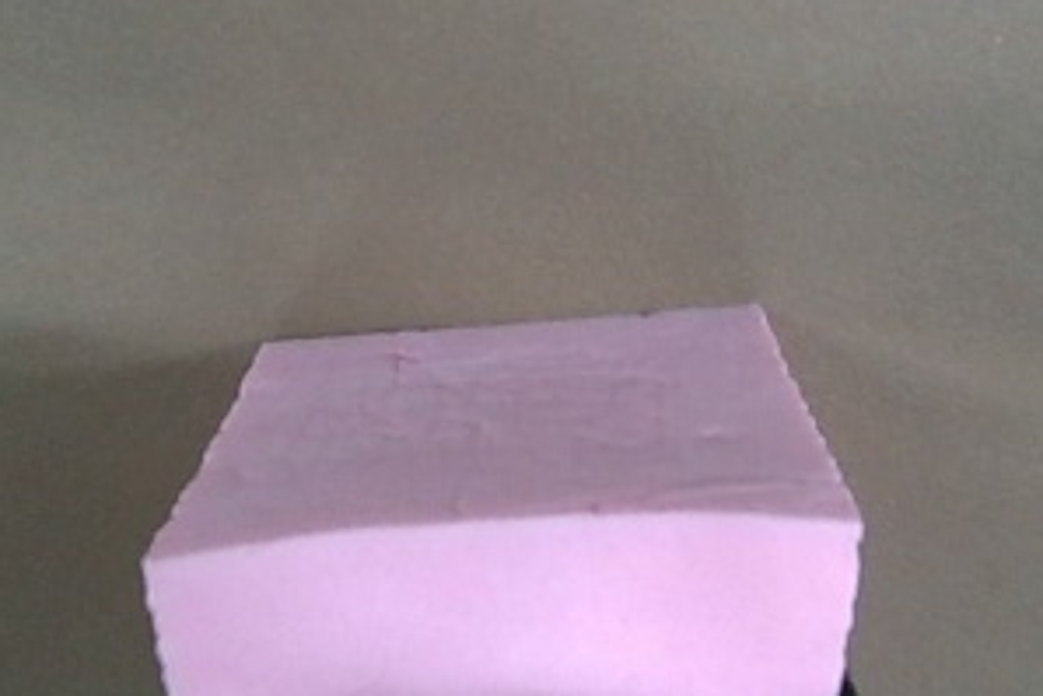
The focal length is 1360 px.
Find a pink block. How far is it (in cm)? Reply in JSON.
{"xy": [505, 592], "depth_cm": 11.6}
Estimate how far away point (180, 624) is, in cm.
11.5
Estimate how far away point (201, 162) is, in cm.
16.4
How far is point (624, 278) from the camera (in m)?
0.17
